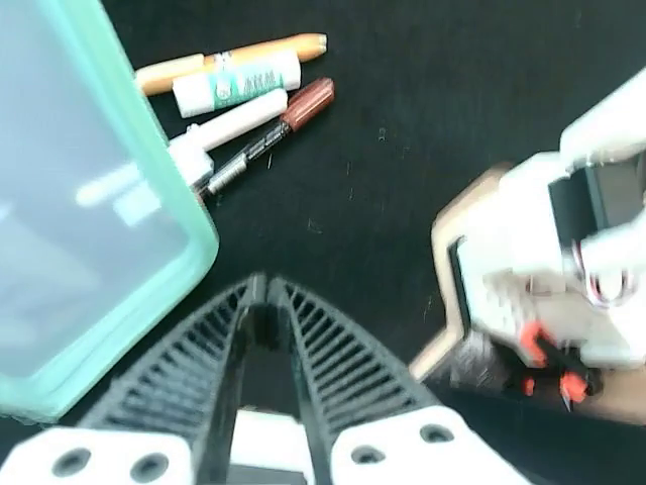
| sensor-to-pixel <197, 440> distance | 7.9 centimeters. |
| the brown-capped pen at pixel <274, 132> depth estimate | 38.9 centimeters. |
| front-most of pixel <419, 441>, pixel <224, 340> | Pixel <419, 441>. |
